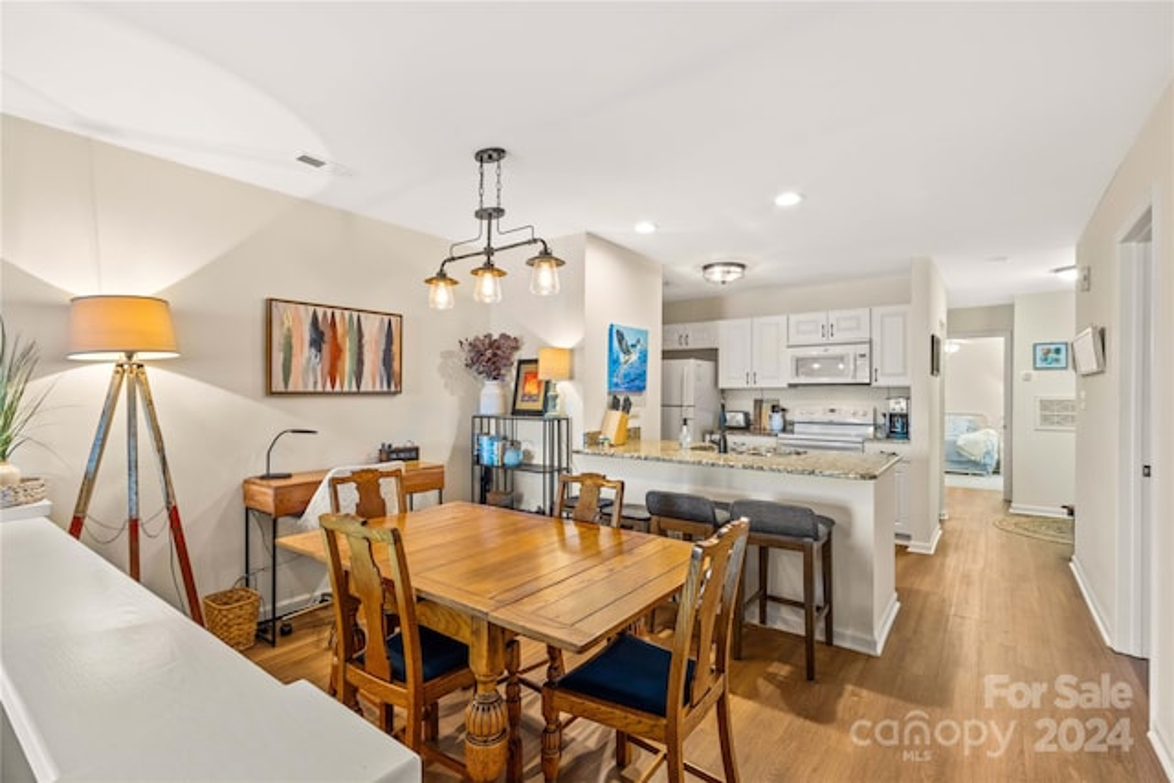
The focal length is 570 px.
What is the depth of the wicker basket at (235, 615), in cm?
292.6
